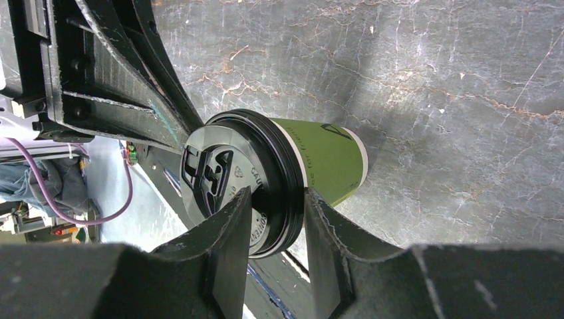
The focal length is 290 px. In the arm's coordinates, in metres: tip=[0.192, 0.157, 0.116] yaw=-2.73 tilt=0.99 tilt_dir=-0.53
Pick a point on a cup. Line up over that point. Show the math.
Cup: at (330, 159)
Spot straight below the gripper: (337, 176)
Gap right in the image ≈ 0.002 m
Gap up in the image ≈ 0.012 m
Image right, in the arm's axes = (cos(yaw), sin(yaw)) = (cos(-2.73), sin(-2.73)) = (-0.916, -0.400)
Image up, in the arm's axes = (-sin(yaw), cos(yaw)) = (0.400, -0.916)
Move = gap right × image right + gap up × image up = 0.002 × (-0.916, -0.400) + 0.012 × (0.400, -0.916) = (0.003, -0.012) m
New position = tip + move = (0.192, 0.157) + (0.003, -0.012) = (0.195, 0.145) m
Length of the move = √(0.003² + (-0.012)²) = 0.012 m
Lined up before moving (within 0.02 m)? 0.012 < 0.02, so yes
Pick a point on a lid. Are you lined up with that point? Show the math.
Lid: at (226, 172)
Spot straight below the gripper: (337, 176)
Gap right in the image ≈ -0.024 m
Gap up in the image ≈ 0.009 m
Image right, in the arm's axes = (cos(yaw), sin(yaw)) = (cos(-2.73), sin(-2.73)) = (-0.916, -0.400)
Image up, in the arm's axes = (-sin(yaw), cos(yaw)) = (0.400, -0.916)
Move = gap right × image right + gap up × image up = -0.024 × (-0.916, -0.400) + 0.009 × (0.400, -0.916) = (0.026, 0.001) m
New position = tip + move = (0.192, 0.157) + (0.026, 0.001) = (0.218, 0.158) m
Length of the move = √(0.026² + 0.001²) = 0.026 m
Lined up (within 0.02 m)? 0.026 ≥ 0.02, so no
